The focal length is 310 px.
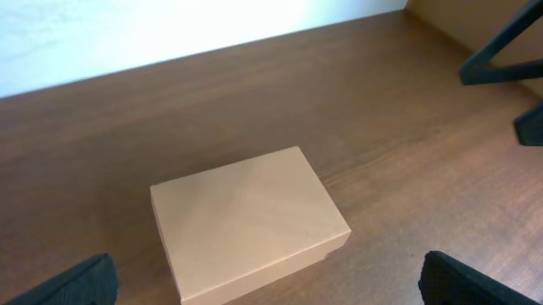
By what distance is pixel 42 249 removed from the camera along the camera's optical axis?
0.395 m

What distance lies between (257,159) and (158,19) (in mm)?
376

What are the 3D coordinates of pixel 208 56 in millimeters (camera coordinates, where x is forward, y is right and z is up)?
(692, -139, 212)

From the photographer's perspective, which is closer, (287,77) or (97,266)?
(97,266)

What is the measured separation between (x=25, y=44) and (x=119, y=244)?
0.368 metres

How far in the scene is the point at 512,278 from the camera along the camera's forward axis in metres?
0.459

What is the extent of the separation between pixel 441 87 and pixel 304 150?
1.384ft

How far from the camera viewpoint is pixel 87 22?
20.88 inches

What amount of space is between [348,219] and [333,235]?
0.469 feet

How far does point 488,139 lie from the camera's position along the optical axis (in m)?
0.648

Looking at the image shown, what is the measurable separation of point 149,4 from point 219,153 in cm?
30.1

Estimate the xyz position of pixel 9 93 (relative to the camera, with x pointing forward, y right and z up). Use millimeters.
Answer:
(545, -459, 103)

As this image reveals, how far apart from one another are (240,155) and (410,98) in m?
0.421

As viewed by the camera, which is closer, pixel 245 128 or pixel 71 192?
pixel 71 192

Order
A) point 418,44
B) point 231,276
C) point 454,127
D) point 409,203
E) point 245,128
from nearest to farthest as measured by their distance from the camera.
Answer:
1. point 231,276
2. point 409,203
3. point 245,128
4. point 454,127
5. point 418,44

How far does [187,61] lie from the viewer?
67.0 cm

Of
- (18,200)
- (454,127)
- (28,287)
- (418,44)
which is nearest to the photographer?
(28,287)

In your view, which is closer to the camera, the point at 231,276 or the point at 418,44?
the point at 231,276

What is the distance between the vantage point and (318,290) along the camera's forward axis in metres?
0.410

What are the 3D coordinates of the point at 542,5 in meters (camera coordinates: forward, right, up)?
(0.199, 0.174, 0.095)

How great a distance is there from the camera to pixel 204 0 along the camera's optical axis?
2.019ft

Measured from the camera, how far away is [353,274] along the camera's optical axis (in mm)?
430

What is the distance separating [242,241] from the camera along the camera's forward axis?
332 mm
